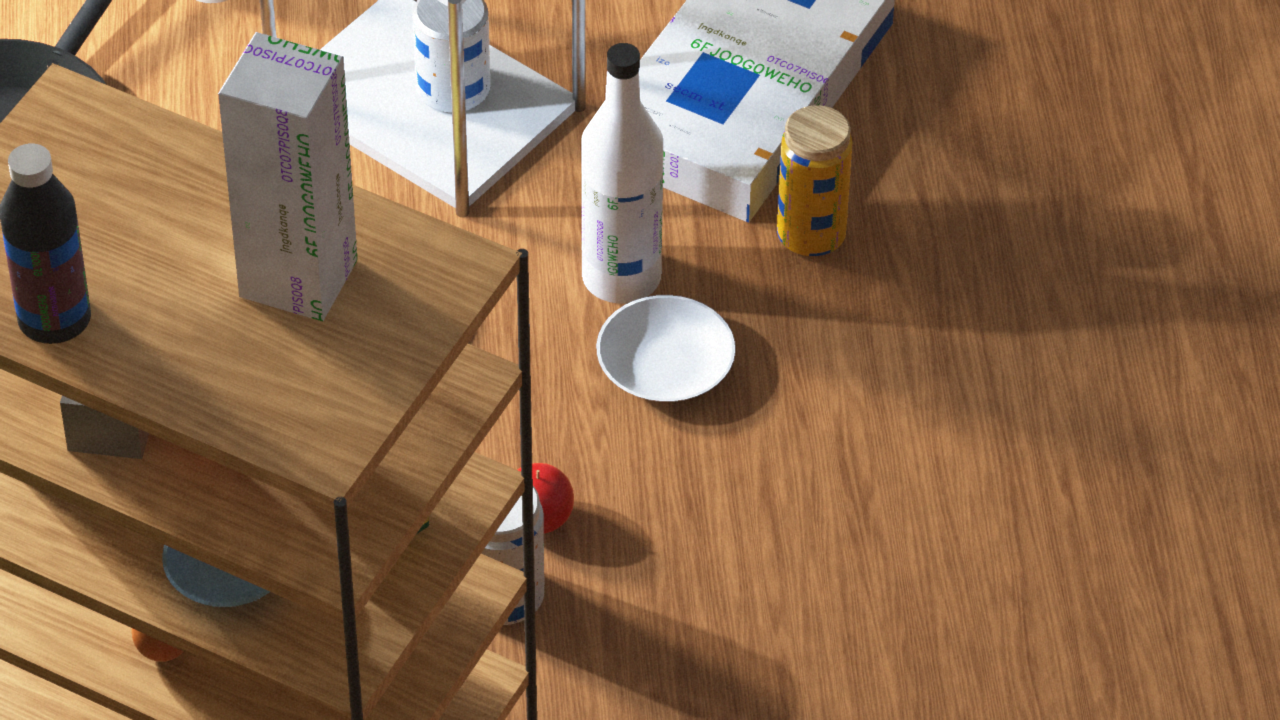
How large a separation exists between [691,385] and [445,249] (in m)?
0.82

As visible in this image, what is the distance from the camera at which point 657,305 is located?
12.631ft

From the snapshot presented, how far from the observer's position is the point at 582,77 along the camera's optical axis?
4.00 metres

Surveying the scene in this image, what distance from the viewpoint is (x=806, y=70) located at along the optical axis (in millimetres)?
4001

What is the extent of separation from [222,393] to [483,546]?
1.111 feet

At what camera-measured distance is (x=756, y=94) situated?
398.0 centimetres

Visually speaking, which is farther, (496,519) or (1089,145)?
(1089,145)

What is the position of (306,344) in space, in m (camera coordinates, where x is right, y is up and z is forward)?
(-0.243, 0.011, 2.953)

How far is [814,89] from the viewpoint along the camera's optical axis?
13.073 ft

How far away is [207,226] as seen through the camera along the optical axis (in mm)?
3027

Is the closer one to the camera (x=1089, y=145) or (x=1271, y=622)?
(x=1271, y=622)

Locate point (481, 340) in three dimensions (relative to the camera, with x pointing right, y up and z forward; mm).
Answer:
(-150, 19, 3845)

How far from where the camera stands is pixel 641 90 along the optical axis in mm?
3982

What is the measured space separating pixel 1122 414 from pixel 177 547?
1.12 metres

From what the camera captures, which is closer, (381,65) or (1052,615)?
(1052,615)

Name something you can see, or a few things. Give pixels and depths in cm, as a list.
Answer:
- bowl [665,348]: 383.5 cm
- jar [814,181]: 382.8 cm

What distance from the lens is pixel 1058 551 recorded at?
12.102ft

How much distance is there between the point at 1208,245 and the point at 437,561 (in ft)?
3.55
